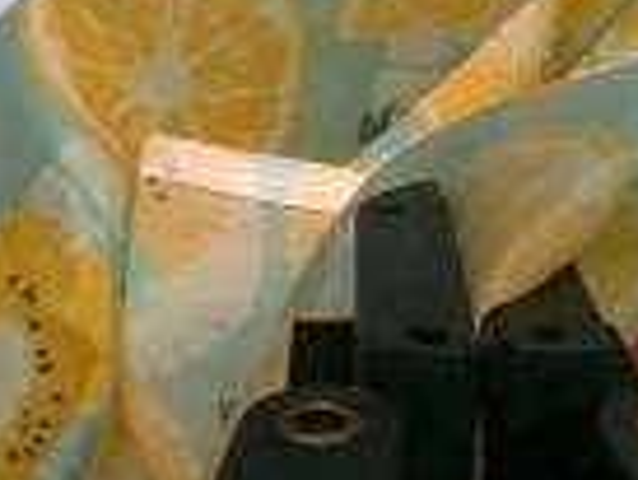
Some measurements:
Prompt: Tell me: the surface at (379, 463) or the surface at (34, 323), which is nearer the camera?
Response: The surface at (379, 463) is closest.

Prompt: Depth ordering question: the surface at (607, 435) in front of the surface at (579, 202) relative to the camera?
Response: Yes

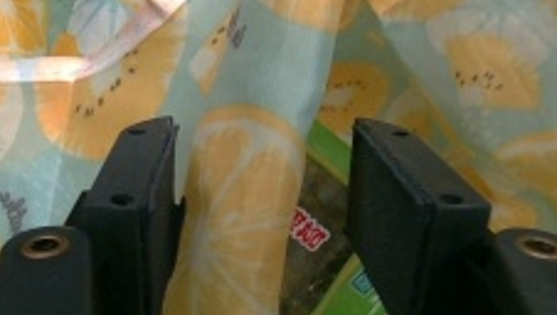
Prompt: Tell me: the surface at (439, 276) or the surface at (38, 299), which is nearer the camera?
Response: The surface at (38, 299) is closest.

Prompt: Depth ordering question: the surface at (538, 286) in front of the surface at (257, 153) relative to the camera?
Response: Yes

